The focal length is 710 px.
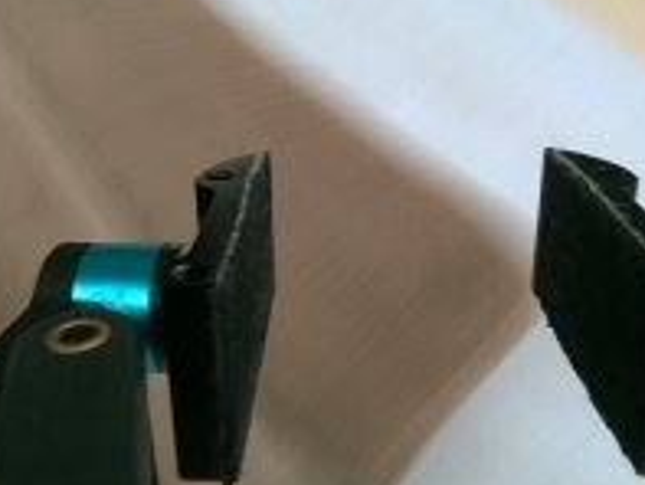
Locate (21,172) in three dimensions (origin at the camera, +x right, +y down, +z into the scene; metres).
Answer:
(-0.119, -0.028, 0.280)

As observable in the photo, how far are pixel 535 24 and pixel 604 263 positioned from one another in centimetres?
25.1

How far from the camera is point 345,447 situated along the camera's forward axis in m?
0.234

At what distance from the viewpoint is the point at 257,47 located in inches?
12.10

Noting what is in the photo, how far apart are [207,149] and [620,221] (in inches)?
8.57

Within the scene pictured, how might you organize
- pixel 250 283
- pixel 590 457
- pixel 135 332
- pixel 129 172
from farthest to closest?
1. pixel 129 172
2. pixel 590 457
3. pixel 250 283
4. pixel 135 332

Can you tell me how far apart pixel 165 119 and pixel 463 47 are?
0.435 ft

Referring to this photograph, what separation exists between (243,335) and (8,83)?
0.834 ft

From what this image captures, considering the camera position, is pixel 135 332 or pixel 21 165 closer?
pixel 135 332

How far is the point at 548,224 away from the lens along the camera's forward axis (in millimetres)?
113

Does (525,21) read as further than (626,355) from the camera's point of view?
Yes

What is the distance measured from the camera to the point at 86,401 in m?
0.065

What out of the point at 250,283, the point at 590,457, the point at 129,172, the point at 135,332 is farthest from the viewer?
the point at 129,172

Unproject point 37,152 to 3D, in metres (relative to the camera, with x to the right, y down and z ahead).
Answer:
(-0.114, -0.036, 0.284)

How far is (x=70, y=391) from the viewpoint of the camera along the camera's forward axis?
0.066 meters

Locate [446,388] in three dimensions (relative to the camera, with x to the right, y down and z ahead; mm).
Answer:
(42, 48, 241)

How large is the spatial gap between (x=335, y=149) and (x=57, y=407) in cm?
23.0

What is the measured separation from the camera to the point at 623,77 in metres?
0.298

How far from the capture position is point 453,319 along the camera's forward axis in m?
0.252

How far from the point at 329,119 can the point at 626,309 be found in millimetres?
218

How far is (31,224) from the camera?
0.888ft

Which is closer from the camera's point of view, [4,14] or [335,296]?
[335,296]

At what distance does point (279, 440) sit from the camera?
23.5 centimetres
